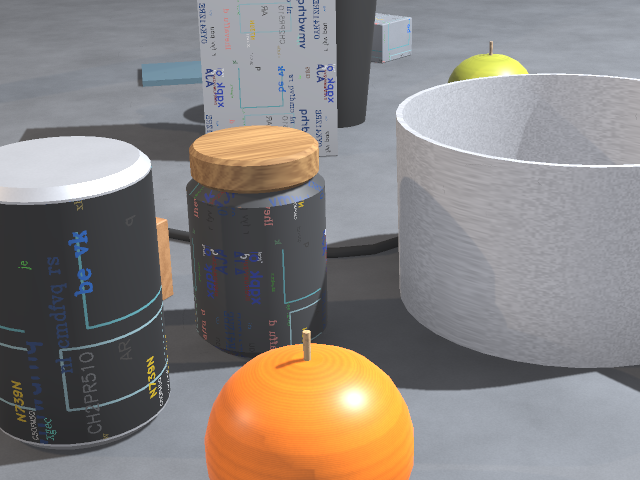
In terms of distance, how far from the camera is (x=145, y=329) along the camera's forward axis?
416mm

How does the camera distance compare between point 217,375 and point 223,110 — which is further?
point 223,110

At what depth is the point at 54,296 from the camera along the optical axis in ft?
1.27

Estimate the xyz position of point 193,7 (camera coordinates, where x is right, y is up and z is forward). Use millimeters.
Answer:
(-168, 309, 1395)

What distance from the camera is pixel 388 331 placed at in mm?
508

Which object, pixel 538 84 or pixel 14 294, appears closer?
pixel 14 294

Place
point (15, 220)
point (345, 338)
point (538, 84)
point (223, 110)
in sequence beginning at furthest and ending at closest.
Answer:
1. point (223, 110)
2. point (538, 84)
3. point (345, 338)
4. point (15, 220)

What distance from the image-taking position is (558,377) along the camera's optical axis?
1.519ft

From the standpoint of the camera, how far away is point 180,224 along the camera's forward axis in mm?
648

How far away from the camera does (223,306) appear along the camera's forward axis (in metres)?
0.47

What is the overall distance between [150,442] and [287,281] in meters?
0.10

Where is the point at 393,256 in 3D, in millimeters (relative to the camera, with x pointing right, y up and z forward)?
(42, -9, 594)

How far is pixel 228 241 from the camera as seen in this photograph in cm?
45.9

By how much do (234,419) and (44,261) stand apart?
0.10m

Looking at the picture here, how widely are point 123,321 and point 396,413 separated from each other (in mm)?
121

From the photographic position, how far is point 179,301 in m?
0.54

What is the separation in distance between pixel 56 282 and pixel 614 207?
22.8 centimetres
